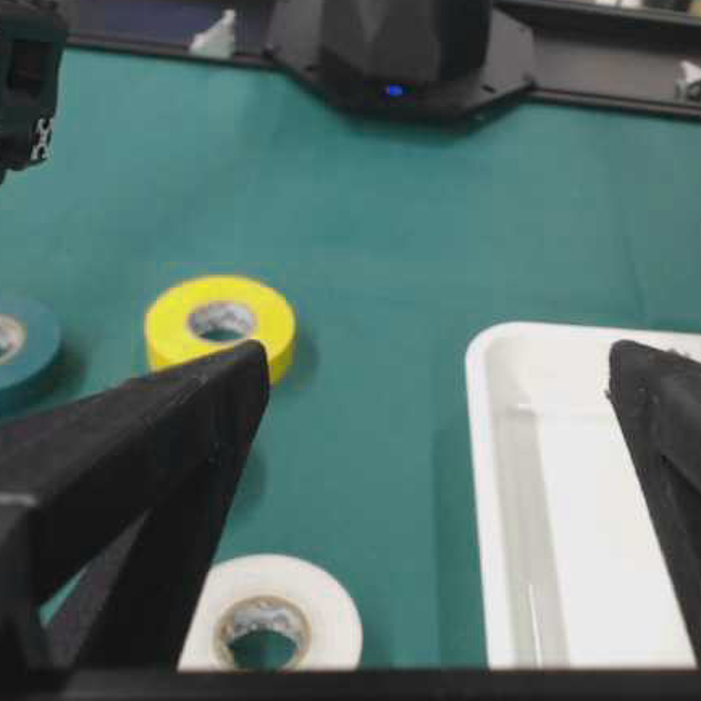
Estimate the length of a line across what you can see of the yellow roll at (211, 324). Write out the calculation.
True span: about 7.3 cm
Endpoints: (146, 317), (295, 334)
Span in the image = sqrt((295 - 146)^2 + (334 - 317)^2) = 150 px
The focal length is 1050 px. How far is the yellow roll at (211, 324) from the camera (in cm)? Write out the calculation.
Depth = focal length * true span / span in the image = 1050 * 7.3 / 150 = 51.1 cm
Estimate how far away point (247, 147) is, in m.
0.69
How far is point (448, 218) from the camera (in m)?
0.65
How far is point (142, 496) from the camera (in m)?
0.11
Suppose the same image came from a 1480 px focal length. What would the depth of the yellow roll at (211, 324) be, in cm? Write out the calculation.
Depth = focal length * true span / span in the image = 1480 * 7.3 / 150 = 72.0 cm
